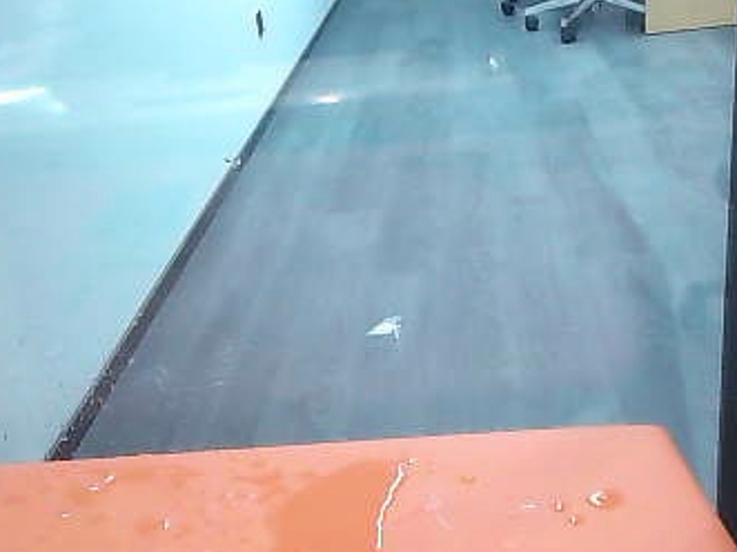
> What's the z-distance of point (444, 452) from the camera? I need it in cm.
50.8 centimetres
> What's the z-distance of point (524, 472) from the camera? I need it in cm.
48.4 centimetres
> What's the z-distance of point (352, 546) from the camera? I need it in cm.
44.5 centimetres
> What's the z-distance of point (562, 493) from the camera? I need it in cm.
46.4 centimetres
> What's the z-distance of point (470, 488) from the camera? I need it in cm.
47.6 centimetres
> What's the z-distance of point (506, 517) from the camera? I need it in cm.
45.3 centimetres
